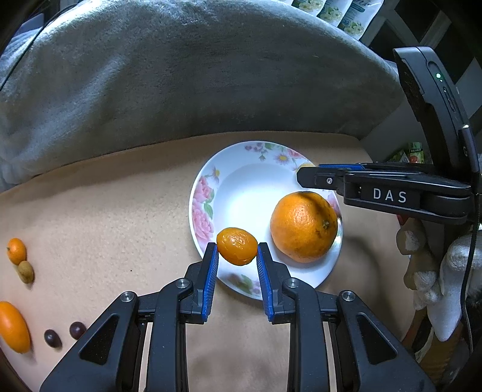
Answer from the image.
> Verify: width of the small wrinkled kumquat > 4 cm? Return a boolean.
False
> Given the large orange and the small wrinkled kumquat, return the one closer to the camera.
The small wrinkled kumquat.
> Say how far the small wrinkled kumquat @ (236, 246) is from the white floral plate @ (210, 193).
7.6 cm.
